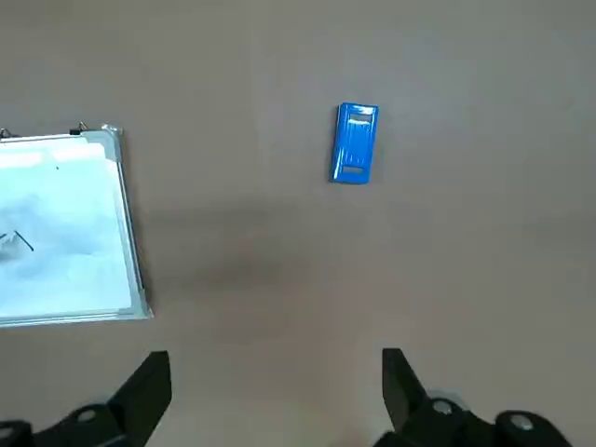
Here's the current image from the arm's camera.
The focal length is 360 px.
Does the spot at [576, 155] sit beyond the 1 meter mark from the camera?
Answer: No.
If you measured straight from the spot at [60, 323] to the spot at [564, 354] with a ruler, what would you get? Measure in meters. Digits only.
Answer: 0.841
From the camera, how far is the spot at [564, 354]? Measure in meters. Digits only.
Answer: 0.601
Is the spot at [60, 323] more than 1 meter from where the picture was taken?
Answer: No.
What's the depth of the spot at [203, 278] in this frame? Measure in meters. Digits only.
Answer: 0.576
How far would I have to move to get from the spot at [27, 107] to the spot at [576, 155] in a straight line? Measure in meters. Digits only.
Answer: 0.815
